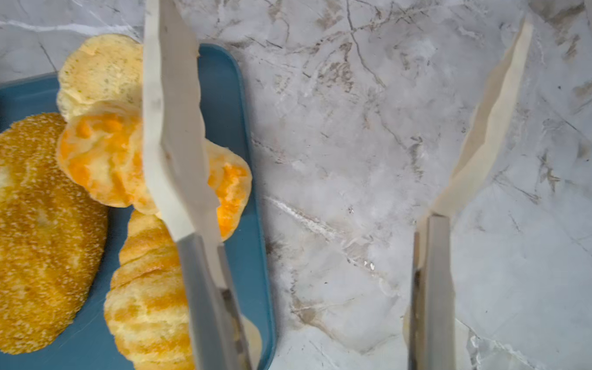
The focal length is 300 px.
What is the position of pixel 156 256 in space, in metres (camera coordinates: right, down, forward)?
(-0.095, 0.047, 0.219)

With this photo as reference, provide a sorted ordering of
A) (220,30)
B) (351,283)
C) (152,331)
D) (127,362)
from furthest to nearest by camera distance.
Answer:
(220,30) > (127,362) > (351,283) > (152,331)

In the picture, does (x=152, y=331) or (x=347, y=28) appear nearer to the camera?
(x=152, y=331)

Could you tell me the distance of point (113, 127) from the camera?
19.3 cm

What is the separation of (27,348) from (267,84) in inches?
10.62

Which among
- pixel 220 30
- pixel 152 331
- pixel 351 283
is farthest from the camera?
pixel 220 30

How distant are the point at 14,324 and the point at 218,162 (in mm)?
177

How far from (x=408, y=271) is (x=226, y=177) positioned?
0.153m

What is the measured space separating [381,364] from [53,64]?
1.280 ft

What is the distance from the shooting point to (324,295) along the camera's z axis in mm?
233

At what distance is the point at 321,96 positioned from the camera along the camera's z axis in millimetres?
264

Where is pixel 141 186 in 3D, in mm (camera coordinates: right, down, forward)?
(-94, 2, 199)

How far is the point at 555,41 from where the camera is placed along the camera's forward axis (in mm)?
232

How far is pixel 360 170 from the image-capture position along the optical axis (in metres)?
0.245

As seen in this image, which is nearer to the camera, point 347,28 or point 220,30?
point 347,28

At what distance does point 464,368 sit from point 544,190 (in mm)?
147

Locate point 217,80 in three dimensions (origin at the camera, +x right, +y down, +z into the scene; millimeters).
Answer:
(-67, -86, 281)

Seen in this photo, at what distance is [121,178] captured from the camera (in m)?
0.202

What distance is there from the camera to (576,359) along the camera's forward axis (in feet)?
0.613

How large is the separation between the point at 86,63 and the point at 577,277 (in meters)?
0.395

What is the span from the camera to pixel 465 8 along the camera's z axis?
0.831ft

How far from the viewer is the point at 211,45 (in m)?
0.277

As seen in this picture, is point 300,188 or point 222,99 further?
point 222,99
